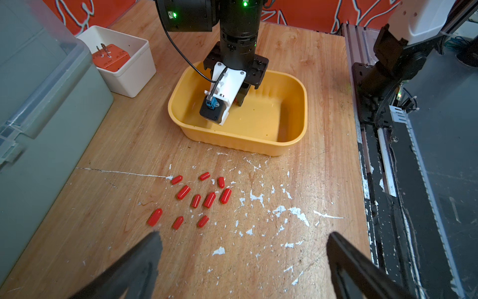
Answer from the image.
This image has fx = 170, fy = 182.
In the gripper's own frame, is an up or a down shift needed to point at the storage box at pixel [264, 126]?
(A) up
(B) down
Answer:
(B) down
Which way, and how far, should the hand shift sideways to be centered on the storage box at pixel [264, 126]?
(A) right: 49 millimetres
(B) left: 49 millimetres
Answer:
(A) right: 49 millimetres
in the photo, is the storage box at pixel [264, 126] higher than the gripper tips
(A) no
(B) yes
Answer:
(B) yes
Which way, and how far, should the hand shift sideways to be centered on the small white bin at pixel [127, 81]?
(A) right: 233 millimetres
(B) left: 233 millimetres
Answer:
(B) left: 233 millimetres
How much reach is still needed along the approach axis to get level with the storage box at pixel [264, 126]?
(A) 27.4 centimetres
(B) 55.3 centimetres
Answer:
(A) 27.4 centimetres
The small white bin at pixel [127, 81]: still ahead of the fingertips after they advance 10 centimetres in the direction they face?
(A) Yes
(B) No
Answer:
(A) Yes
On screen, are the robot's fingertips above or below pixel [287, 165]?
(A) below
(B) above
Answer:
(A) below
